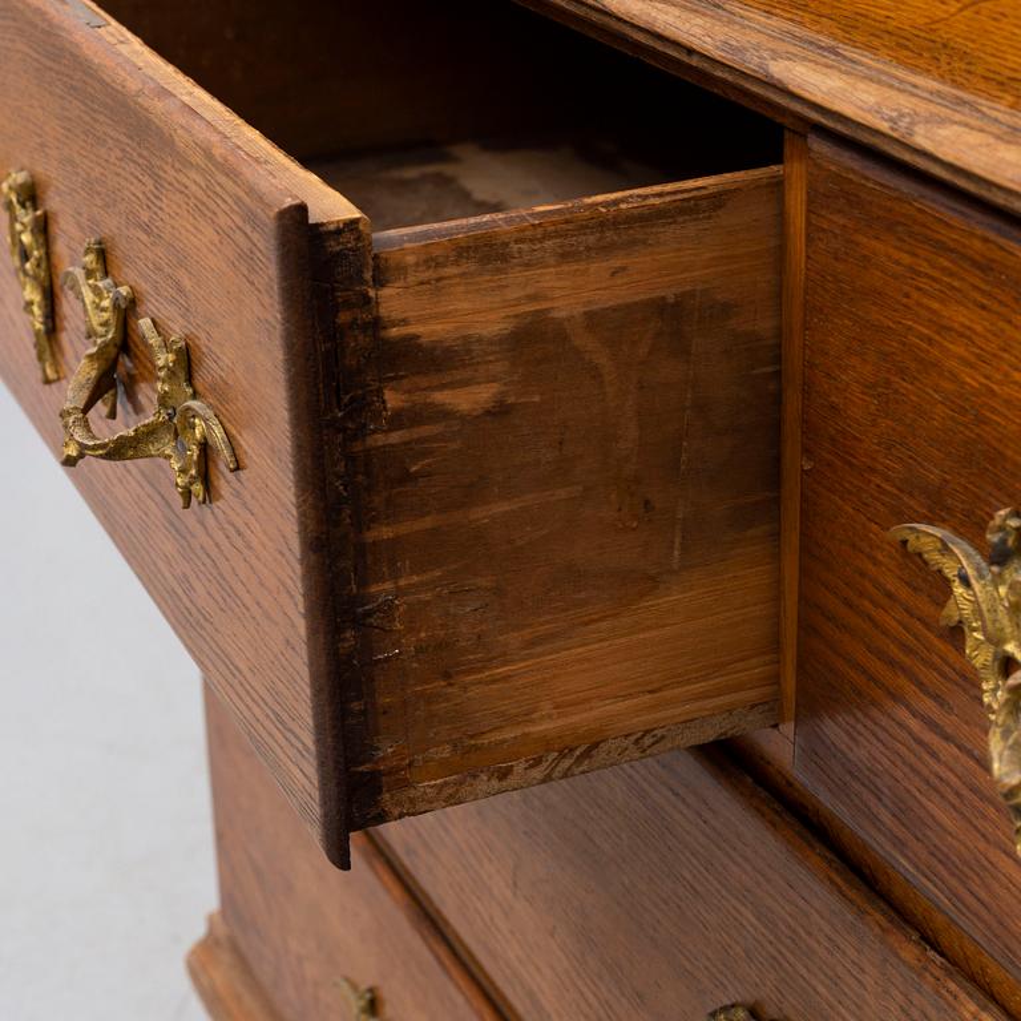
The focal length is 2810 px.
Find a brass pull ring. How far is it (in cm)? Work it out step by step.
Pixel: (172, 390)
Opposite edges: (71, 270), (198, 501)
Size in the image = sqrt((198 - 71)^2 + (501 - 270)^2) = 264 px
Real size ≈ 7.0 cm
Distance = focal length * real size / size in the image = 2810 * 7.0 / 264 = 74.5 cm
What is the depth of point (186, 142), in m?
0.69
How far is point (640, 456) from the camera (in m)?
0.71
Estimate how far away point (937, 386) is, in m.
0.65
